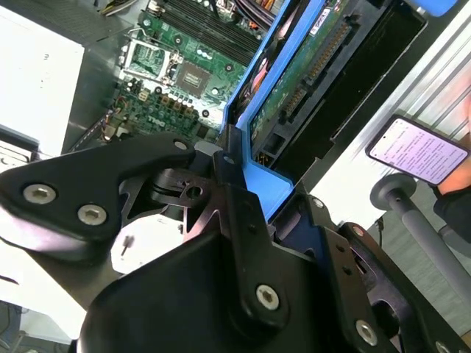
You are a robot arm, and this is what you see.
width across the phone: 8 cm.
width across the small square chip: 4 cm.
point-to-point distance the small square chip at column 192, row 80–the phone at column 406, row 146: 35 cm.
closest between the phone and the small square chip: The small square chip.
